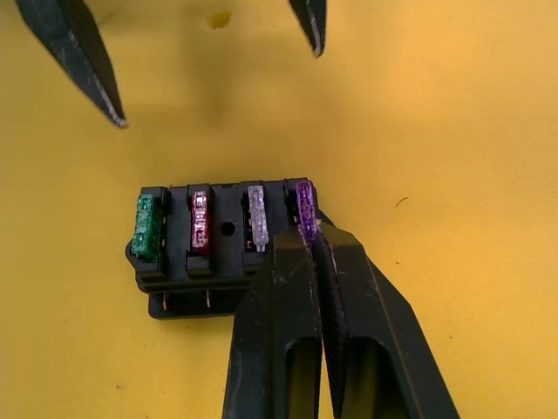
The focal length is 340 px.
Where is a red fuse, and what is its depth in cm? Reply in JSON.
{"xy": [200, 214], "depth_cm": 12.0}
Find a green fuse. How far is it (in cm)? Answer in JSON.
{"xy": [146, 240], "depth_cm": 11.3}
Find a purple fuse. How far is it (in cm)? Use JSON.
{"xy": [305, 189], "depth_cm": 11.3}
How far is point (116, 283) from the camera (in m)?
0.129
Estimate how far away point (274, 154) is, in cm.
15.1
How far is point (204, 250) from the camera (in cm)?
11.5
